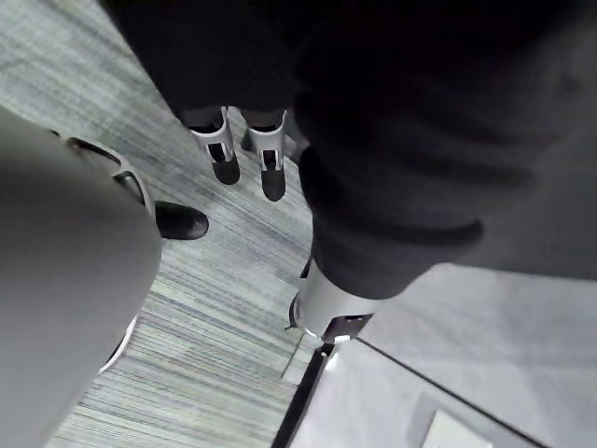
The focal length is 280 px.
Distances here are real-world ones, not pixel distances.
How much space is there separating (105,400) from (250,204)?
1.591 ft

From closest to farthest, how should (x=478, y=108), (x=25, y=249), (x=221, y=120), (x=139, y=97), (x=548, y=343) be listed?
(x=478, y=108), (x=25, y=249), (x=221, y=120), (x=548, y=343), (x=139, y=97)

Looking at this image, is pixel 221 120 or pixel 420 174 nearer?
pixel 420 174

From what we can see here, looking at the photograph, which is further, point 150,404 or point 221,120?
point 150,404

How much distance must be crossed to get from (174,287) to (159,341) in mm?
116

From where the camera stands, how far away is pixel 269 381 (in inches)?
26.54

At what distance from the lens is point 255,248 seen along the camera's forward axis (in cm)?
64.7

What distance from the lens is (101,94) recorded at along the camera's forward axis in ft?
1.644

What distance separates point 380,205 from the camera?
0.236 feet

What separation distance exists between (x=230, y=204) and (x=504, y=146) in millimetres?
600

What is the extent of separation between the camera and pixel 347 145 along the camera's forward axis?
0.209 feet

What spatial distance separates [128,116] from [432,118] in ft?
2.005

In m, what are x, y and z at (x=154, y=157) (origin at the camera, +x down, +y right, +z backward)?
(-0.147, -0.288, -0.539)

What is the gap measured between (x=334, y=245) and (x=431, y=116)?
0.052 m

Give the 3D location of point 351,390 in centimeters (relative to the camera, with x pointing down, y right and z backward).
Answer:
(36.6, 10.7, -66.6)

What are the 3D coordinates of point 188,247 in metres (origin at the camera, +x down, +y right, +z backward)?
(0.028, -0.244, -0.591)

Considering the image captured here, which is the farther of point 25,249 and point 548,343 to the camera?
point 548,343

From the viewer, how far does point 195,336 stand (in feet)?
2.026

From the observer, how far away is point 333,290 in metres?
0.118

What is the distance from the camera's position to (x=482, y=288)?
496 mm

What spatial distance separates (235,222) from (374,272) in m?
0.556

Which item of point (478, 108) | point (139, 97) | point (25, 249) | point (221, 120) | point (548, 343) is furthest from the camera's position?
point (139, 97)

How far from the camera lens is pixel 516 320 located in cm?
42.5
